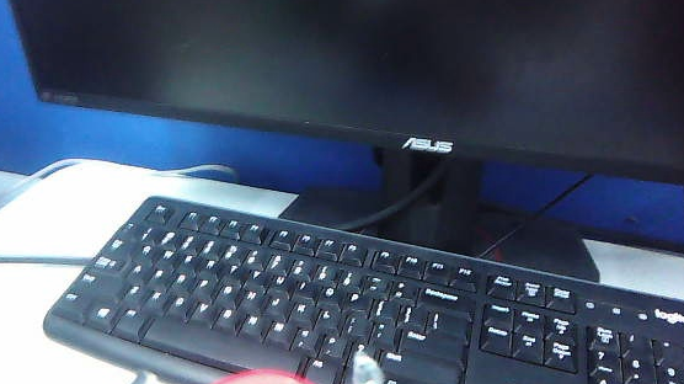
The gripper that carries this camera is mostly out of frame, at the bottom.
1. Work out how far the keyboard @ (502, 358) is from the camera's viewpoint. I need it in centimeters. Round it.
about 35 cm
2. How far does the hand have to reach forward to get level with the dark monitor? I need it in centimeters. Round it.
about 25 cm
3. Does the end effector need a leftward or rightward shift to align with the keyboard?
right
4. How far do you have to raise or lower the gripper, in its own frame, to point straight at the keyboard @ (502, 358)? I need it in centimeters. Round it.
21 cm down
